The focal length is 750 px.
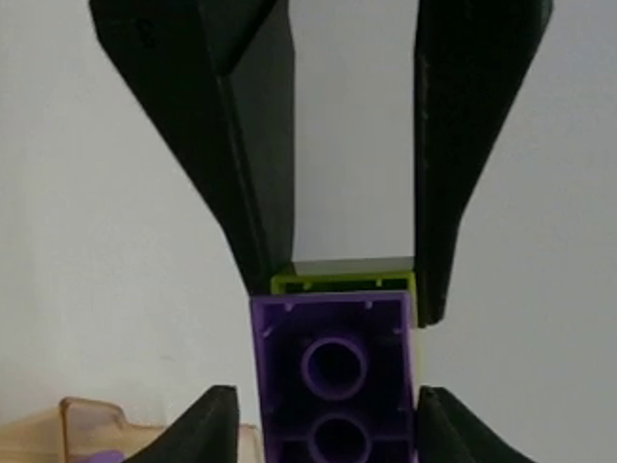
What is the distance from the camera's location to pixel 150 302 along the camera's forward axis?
1.608ft

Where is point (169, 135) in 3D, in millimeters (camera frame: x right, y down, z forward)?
(-28, -19, 157)

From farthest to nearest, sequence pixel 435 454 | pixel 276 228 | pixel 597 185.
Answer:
pixel 597 185 → pixel 276 228 → pixel 435 454

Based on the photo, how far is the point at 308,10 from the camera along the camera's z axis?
75.4 centimetres

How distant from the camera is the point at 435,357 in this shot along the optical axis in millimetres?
641

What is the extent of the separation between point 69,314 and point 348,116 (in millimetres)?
380

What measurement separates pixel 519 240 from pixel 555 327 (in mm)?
80

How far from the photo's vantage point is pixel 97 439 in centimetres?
34.0

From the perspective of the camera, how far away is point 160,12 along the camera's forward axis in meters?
0.143

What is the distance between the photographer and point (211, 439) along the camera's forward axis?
11.2 cm

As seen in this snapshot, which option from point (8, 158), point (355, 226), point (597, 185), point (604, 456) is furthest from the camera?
point (355, 226)

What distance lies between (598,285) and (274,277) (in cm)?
49.1

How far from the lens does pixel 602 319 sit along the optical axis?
0.588 meters

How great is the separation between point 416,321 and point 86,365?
297mm

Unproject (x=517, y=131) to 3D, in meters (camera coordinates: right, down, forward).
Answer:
(0.180, -0.085, 0.645)

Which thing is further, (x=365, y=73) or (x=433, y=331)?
(x=365, y=73)

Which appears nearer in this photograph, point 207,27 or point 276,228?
point 207,27

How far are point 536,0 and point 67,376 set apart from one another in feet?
1.098

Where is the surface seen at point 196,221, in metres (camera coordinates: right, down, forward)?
(-0.086, -0.007, 0.583)

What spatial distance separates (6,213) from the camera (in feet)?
1.307

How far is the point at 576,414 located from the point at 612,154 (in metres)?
0.214

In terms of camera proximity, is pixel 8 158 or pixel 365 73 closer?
pixel 8 158

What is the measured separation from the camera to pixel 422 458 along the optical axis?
12.8 cm
